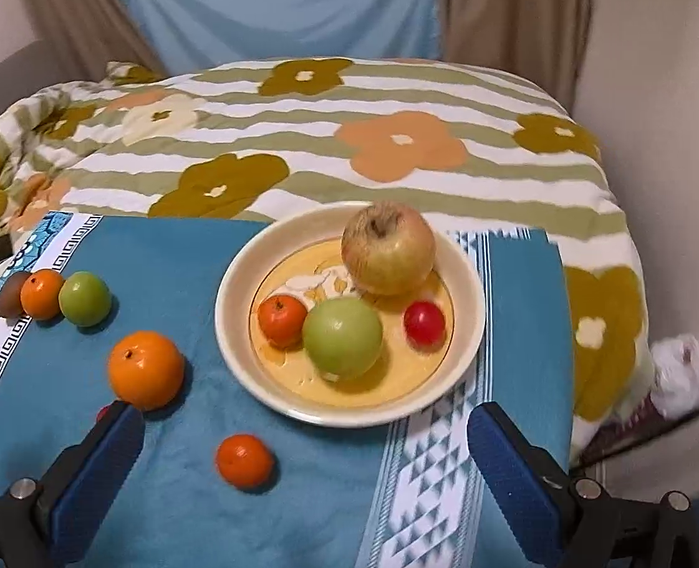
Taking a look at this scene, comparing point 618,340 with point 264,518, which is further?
point 618,340

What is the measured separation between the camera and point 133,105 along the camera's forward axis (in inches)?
39.59

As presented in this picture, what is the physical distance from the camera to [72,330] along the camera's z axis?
0.303 meters

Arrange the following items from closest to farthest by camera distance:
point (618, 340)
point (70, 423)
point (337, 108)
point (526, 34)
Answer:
point (70, 423)
point (618, 340)
point (337, 108)
point (526, 34)

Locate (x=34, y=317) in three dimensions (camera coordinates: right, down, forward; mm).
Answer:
(-319, 32, 292)

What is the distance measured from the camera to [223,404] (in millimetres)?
258

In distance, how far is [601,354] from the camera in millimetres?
455

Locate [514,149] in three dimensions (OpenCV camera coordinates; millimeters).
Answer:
(372, -298, 761)

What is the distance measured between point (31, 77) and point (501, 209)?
5.890 feet

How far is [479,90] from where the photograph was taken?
3.061 ft

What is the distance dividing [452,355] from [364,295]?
87mm

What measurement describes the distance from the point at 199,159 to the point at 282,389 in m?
0.733

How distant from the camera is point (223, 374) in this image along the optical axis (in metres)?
0.274

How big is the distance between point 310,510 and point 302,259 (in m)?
0.206

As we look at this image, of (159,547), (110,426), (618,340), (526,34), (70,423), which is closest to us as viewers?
(110,426)

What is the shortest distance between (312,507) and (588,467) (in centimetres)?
70.1

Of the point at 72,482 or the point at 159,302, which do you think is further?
the point at 159,302

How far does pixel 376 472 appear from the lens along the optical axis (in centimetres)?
22.7

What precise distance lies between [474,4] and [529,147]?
0.657 meters

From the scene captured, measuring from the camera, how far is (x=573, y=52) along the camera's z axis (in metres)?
0.962

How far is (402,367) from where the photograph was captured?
0.267m

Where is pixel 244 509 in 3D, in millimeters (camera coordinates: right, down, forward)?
(-65, 147, 211)

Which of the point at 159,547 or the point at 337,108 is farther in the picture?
the point at 337,108
